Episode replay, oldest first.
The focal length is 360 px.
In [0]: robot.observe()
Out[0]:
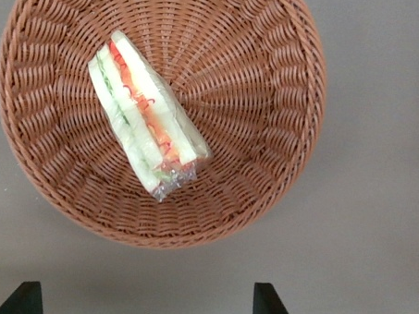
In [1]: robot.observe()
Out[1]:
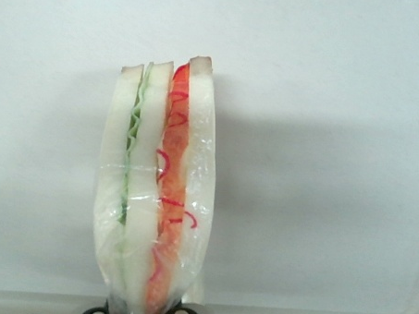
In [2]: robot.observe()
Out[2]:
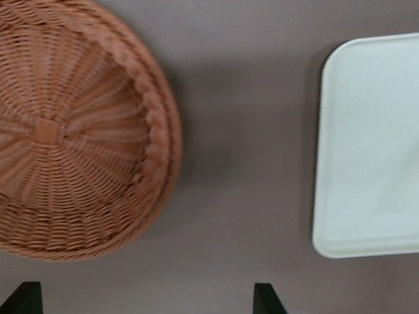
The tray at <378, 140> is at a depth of 42.1 cm.
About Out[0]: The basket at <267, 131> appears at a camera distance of 37.6 cm.
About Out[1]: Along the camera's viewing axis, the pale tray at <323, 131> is 24.4 cm out.
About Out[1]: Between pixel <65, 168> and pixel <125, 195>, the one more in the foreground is pixel <125, 195>.
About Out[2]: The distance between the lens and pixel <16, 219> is 40.9 cm.
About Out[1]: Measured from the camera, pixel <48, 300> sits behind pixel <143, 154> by 12.4 cm.
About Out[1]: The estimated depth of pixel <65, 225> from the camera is 24.5 cm.
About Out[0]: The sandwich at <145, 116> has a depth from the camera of 28.1 cm.
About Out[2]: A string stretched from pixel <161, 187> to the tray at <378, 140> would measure 25.0 cm.
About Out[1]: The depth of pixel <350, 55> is 23.2 cm.
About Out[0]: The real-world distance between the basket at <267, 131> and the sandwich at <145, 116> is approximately 14.5 cm.
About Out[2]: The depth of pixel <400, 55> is 38.7 cm.
